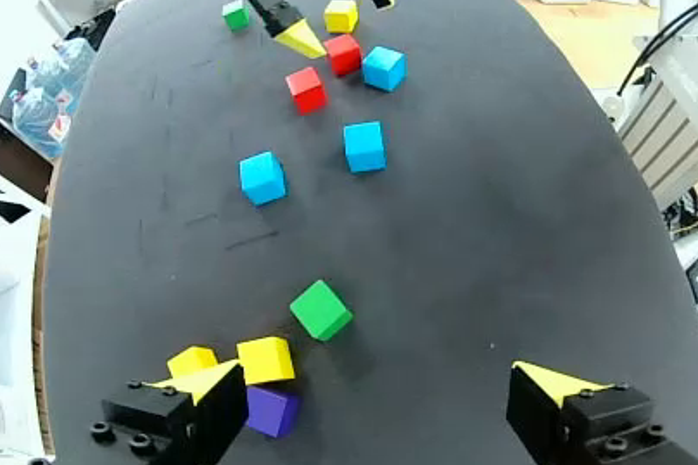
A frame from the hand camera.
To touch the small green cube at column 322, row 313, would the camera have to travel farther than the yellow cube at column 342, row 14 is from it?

no

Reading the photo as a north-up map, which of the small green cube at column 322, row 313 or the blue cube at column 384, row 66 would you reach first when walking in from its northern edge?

the blue cube

